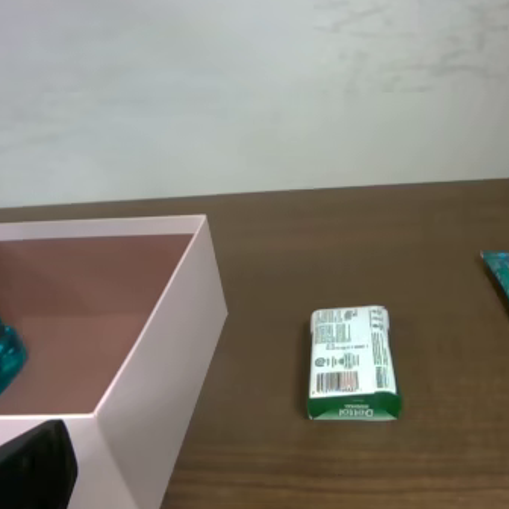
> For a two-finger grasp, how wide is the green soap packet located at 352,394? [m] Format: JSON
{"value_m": 0.051}
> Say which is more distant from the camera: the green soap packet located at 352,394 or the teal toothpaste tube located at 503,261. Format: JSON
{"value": "teal toothpaste tube"}
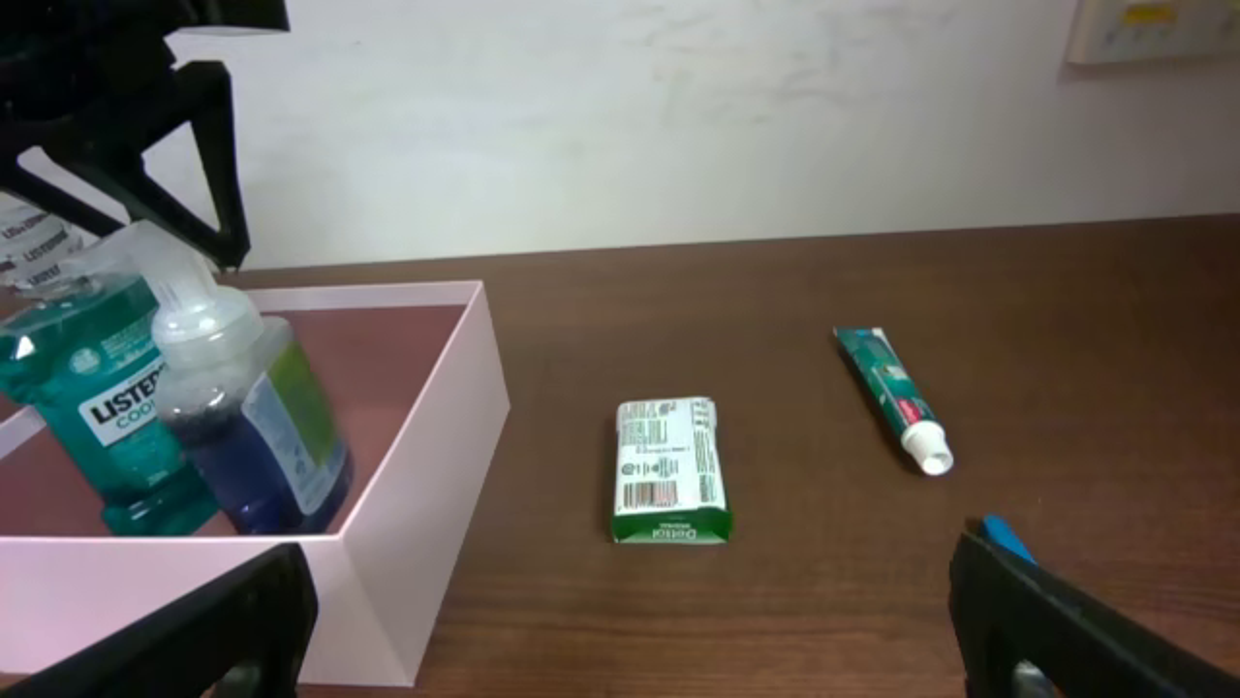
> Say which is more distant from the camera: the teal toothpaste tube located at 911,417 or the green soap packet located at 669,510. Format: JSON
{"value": "teal toothpaste tube"}
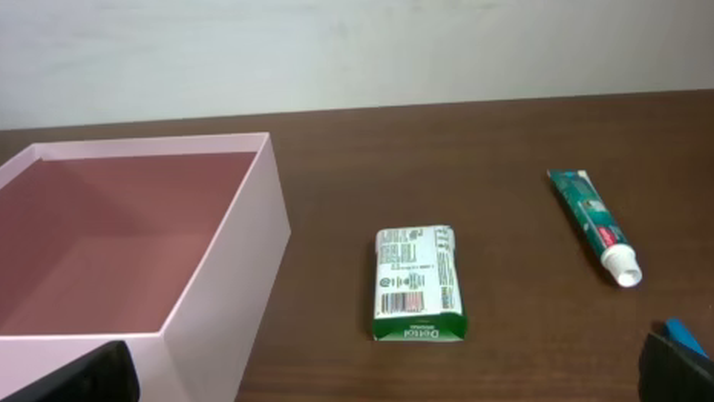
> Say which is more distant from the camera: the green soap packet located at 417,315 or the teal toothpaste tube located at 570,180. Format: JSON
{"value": "teal toothpaste tube"}
